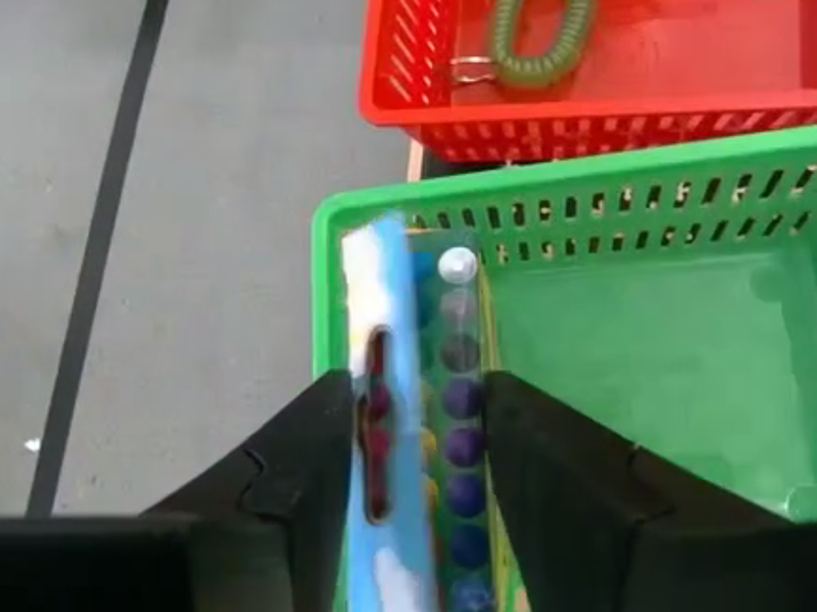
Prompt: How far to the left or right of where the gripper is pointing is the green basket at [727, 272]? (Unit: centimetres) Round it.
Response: right: 10

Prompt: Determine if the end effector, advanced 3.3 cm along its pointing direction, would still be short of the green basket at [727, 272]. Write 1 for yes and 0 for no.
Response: 1

